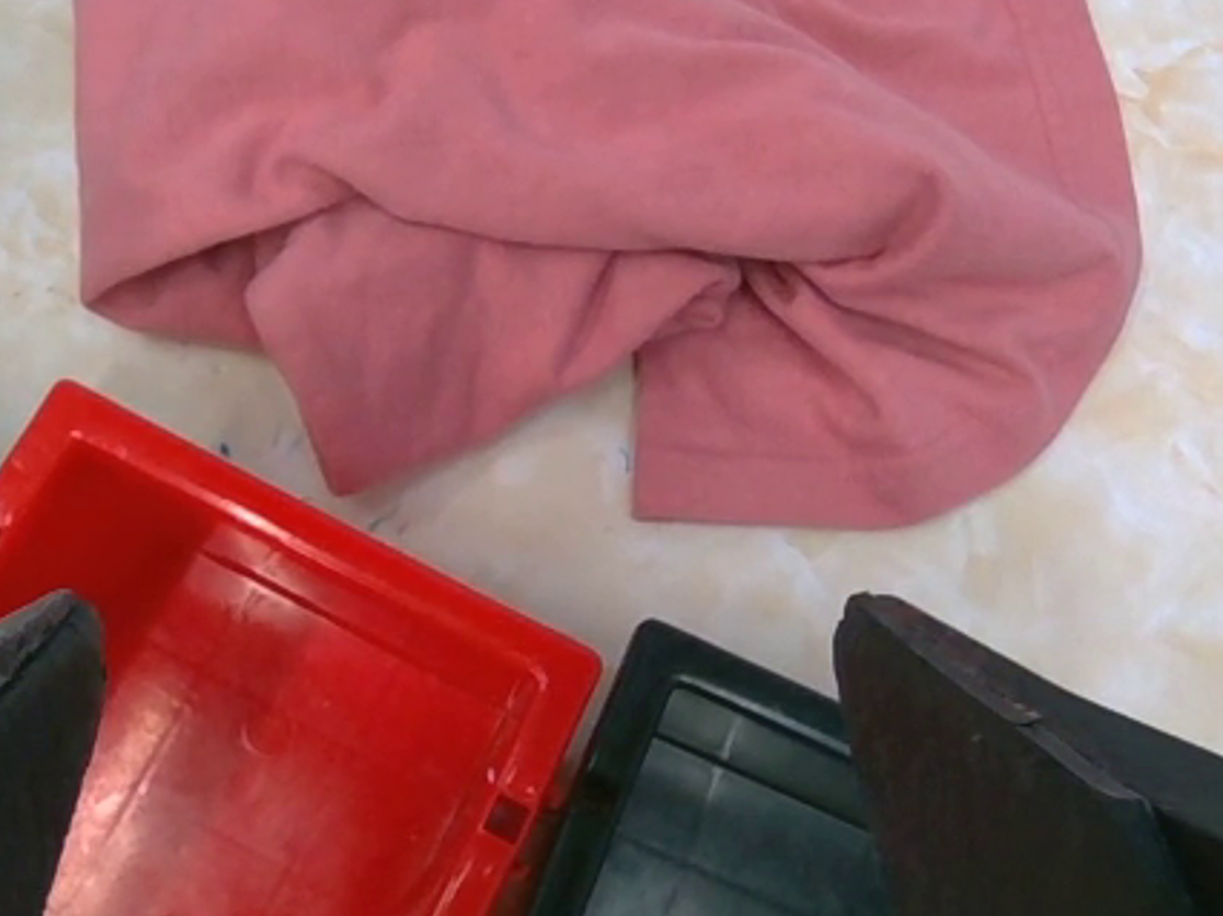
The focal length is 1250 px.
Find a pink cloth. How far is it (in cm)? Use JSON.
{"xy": [587, 50], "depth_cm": 29.7}
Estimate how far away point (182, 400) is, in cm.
32.3
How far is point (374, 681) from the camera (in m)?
0.304
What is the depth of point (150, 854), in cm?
29.0
